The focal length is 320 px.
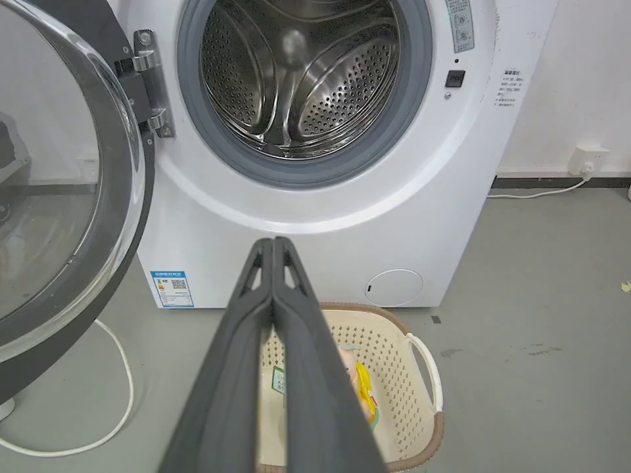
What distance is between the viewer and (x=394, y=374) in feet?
1.784

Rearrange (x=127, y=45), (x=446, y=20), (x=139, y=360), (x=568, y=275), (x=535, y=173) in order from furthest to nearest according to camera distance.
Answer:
(x=535, y=173), (x=568, y=275), (x=139, y=360), (x=446, y=20), (x=127, y=45)

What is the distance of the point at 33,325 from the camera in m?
0.246

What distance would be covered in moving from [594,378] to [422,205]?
19.09 inches

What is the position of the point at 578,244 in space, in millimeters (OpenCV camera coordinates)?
(738, 21, 958)

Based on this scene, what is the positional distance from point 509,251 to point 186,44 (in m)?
0.925

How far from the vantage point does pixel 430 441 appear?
0.388 m

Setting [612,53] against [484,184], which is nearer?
[484,184]

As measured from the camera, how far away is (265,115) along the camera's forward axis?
81.0 centimetres

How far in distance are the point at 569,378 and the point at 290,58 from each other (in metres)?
0.876

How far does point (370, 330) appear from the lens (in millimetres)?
565

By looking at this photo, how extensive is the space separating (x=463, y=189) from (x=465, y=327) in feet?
1.115

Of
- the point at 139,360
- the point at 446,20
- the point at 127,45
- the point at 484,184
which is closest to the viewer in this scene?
the point at 127,45

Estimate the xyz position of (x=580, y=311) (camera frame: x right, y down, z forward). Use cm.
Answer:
(59.6, 17.0, 76.8)

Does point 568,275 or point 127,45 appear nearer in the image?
point 127,45

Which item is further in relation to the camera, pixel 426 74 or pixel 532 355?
pixel 532 355

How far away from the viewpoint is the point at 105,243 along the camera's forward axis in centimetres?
32.4

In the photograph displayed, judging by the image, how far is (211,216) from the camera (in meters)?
0.528

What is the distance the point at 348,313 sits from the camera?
55.3 cm

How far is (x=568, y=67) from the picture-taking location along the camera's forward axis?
0.950m

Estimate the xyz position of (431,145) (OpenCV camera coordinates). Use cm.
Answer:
(17.4, -13.8, 50.0)

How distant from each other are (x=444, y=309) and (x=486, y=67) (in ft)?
1.669

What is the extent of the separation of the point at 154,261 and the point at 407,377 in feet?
1.572
